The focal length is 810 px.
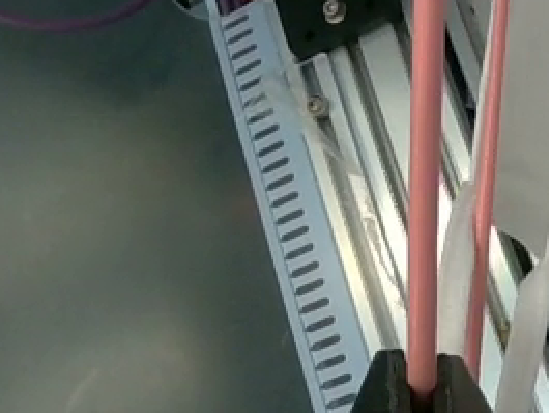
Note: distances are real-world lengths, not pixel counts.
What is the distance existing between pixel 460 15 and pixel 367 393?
0.368 metres

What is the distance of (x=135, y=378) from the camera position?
50.3 centimetres

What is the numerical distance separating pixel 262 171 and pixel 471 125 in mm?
127

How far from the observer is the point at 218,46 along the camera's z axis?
0.521m

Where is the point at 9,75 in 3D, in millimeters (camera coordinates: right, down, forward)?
(-179, -89, 611)

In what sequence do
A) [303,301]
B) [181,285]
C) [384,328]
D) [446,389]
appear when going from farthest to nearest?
[181,285] > [303,301] > [384,328] > [446,389]

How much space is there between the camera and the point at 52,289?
0.550 meters

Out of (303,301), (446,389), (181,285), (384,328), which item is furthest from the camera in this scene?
(181,285)

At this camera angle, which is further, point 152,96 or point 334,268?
point 152,96

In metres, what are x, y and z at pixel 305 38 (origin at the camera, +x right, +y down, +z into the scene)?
(0.019, -0.097, 0.482)

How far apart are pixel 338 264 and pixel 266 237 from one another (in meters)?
0.050

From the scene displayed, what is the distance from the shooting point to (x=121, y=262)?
0.527m

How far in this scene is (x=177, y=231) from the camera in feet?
1.673

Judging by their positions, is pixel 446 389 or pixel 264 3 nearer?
pixel 446 389

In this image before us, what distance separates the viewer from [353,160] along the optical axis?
17.98 inches

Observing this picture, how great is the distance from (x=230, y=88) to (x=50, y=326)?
190mm

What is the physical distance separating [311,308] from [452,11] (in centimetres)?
18.3

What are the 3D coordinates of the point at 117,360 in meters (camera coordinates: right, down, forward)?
(-0.093, 0.093, 0.513)

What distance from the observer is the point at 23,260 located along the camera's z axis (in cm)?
56.7

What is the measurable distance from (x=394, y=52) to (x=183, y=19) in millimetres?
152

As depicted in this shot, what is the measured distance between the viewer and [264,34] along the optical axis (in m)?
0.506

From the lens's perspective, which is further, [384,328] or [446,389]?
[384,328]

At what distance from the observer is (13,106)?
60.2 centimetres
